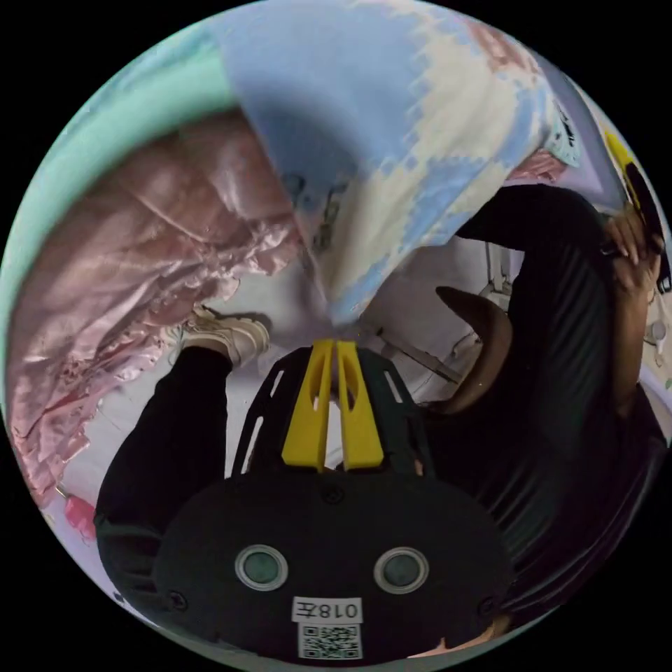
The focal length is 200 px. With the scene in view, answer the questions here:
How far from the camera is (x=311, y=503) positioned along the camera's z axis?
43 millimetres

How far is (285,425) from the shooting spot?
2.79 inches

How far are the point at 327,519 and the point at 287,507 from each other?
11 mm

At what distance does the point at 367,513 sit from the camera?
0.041 meters

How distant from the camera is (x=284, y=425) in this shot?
71mm

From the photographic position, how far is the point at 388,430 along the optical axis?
0.227ft

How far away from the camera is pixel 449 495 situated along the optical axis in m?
0.044

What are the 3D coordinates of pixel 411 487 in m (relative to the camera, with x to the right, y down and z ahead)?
(0.021, 0.043, 0.047)

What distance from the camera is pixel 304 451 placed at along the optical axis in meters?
0.063

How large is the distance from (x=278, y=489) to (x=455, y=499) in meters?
0.053

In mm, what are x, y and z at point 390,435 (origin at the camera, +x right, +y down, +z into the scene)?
(19, 35, 68)

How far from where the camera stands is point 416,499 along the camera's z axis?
43mm

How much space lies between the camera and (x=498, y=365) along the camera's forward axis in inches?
6.55

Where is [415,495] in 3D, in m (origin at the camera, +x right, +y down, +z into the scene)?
(0.022, 0.044, 0.044)
